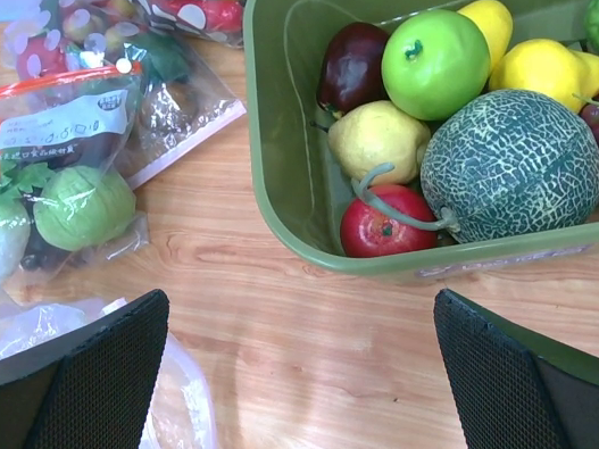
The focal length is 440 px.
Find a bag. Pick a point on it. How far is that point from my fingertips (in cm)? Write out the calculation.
Where the fingertips would meet: pixel (302, 300), depth ≈ 14.9 cm
Bag: pixel (33, 146), depth ≈ 44.3 cm
Ahead = object depth - fingertip depth = 44.3 - 14.9 = 29.4 cm
Right of the fingertips ≈ -27.5 cm
Down from the fingertips ≈ -11.6 cm
Total distance = sqrt(ahead^2 + right^2 + down^2) = sqrt(29.4^2 + (-27.5)^2 + (-11.6)^2) = 41.9 cm
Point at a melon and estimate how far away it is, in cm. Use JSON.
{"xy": [513, 165], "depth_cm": 26.9}
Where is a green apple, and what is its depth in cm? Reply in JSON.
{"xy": [435, 63], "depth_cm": 31.0}
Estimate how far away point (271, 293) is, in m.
0.45
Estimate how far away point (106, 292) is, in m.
0.51
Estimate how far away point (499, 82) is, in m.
0.36
